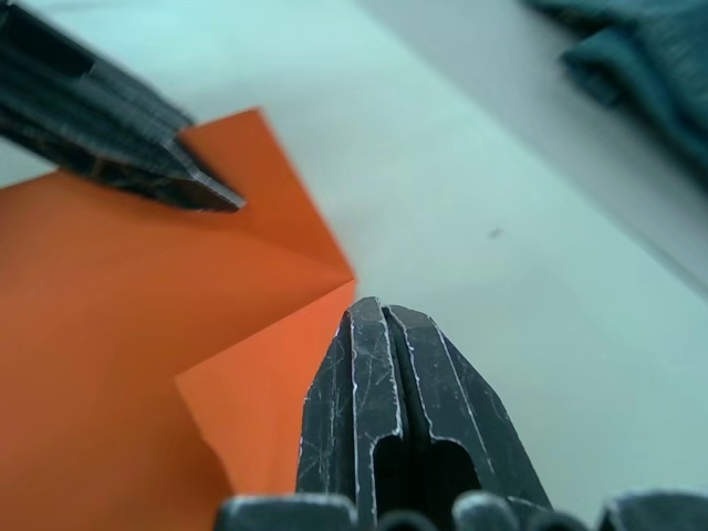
<question>Need depth of the surface at (114, 96) from the camera.</question>
<answer>Around 11.5 centimeters</answer>
<question>Now determine: the surface at (38, 126) or the surface at (280, 210), which is farther from the camera?</question>
<answer>The surface at (280, 210)</answer>
<question>Which one's further back, the surface at (368, 381) or the surface at (358, 278)?</question>
<answer>The surface at (358, 278)</answer>
<question>What's the camera's distance to the surface at (402, 316)?</question>
<answer>Around 8.1 centimeters</answer>
<question>Report the depth value at the surface at (329, 243).</question>
<answer>Around 14.6 centimeters</answer>
